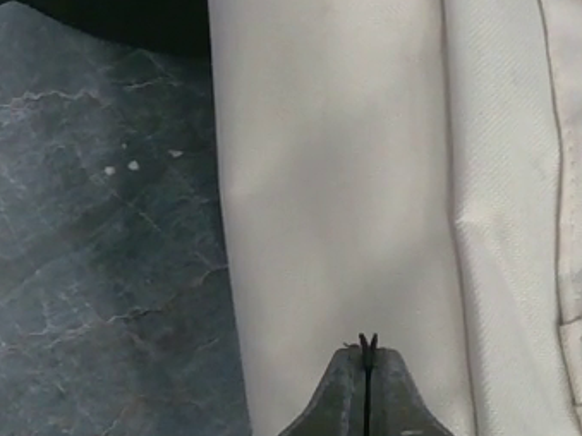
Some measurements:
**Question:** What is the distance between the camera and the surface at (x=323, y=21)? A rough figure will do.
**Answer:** The surface at (x=323, y=21) sits about 19 cm away.

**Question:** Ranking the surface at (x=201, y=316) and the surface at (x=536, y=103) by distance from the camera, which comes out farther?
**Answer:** The surface at (x=201, y=316) is further away.

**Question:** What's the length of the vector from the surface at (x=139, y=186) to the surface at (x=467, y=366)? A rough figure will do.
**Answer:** The distance is about 12 cm.

